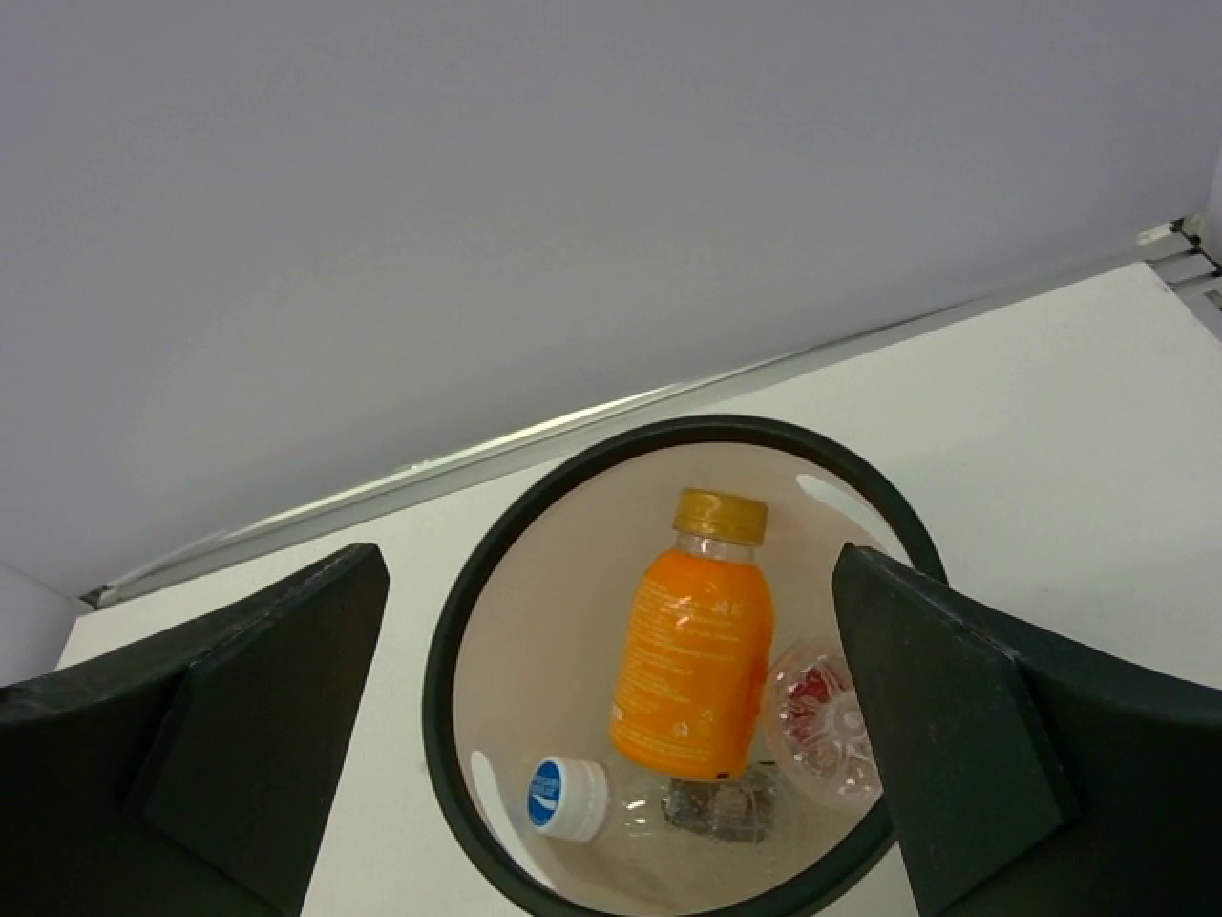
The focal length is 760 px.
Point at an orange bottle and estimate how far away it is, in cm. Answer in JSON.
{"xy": [692, 660], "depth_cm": 30.4}
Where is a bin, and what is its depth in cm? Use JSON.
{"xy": [457, 631], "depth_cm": 30.8}
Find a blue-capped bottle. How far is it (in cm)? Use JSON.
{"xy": [568, 797], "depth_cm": 29.5}
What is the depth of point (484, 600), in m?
0.32
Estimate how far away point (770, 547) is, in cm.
33.2
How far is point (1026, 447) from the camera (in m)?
0.52
